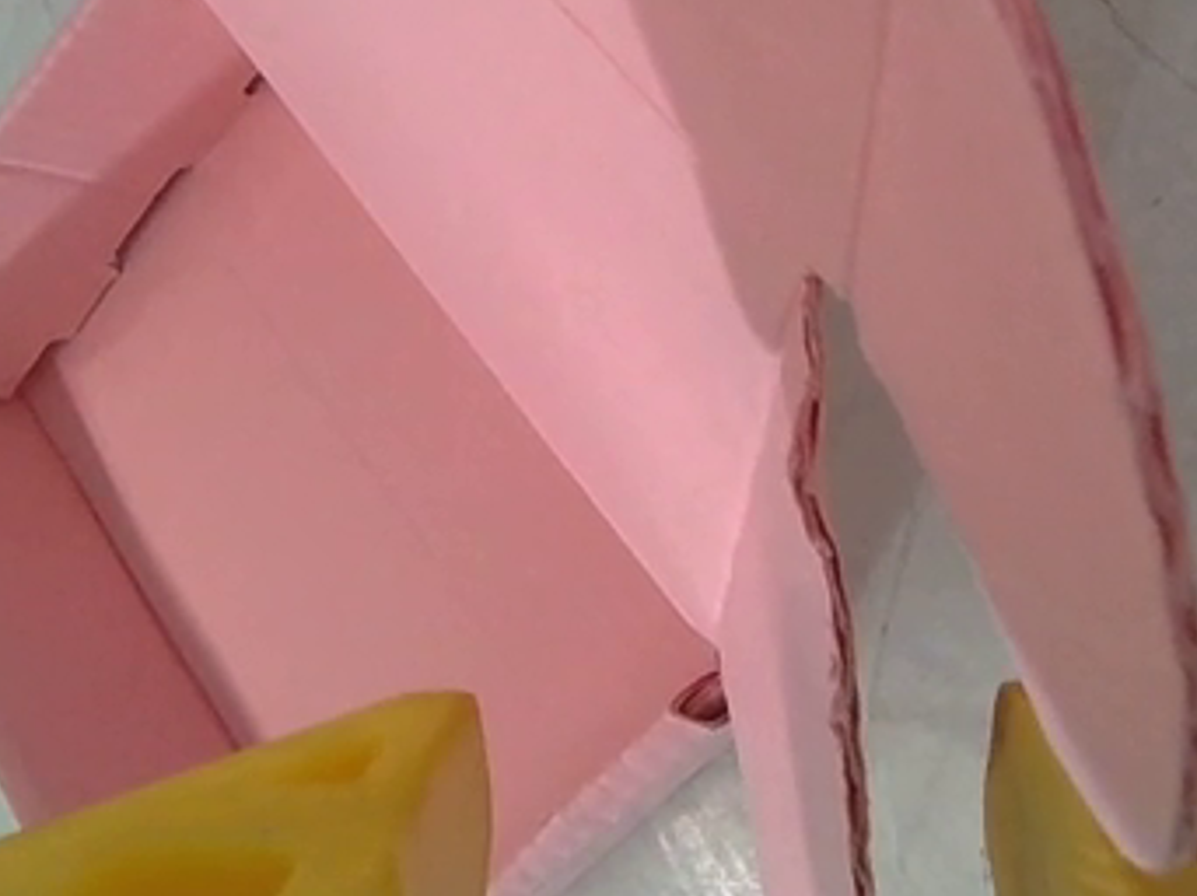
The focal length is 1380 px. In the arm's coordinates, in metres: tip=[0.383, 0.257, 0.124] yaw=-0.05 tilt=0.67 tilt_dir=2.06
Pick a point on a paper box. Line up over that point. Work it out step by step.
Paper box: pixel (442, 488)
Spot straight below the gripper: (1022, 571)
Error right in the picture ≈ -0.100 m
Error up in the picture ≈ 0.010 m
Picture right, in the arm's axes = (cos(yaw), sin(yaw)) = (cos(-0.05), sin(-0.05)) = (0.999, -0.050)
Picture up, in the arm's axes = (-sin(yaw), cos(yaw)) = (0.050, 0.999)
Move = error right × picture right + error up × picture up = -0.100 × (0.999, -0.050) + 0.010 × (0.050, 0.999) = (-0.099, 0.015) m
Target = tip + move = (0.383, 0.257) + (-0.099, 0.015) = (0.284, 0.272) m
Distance to move = √((-0.099)² + 0.015²) = 0.100 m
Lined up before moving (within 0.02 m)? 0.100 ≥ 0.02, so no
